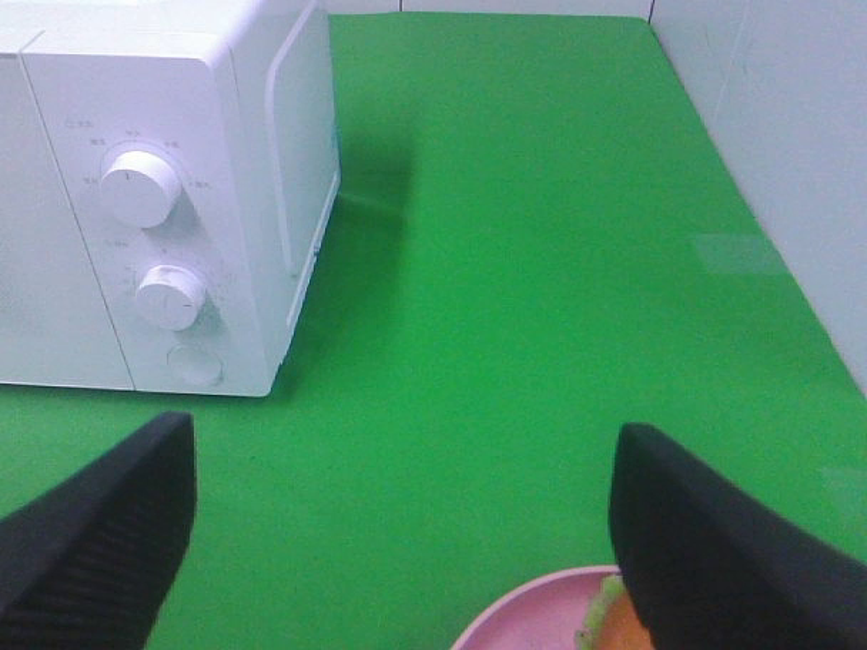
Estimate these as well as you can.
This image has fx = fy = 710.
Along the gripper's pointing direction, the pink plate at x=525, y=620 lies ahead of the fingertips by 172 mm.
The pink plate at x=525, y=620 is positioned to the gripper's right.
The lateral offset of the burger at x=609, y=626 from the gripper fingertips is 84 mm to the right.
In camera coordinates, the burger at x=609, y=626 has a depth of 298 mm.
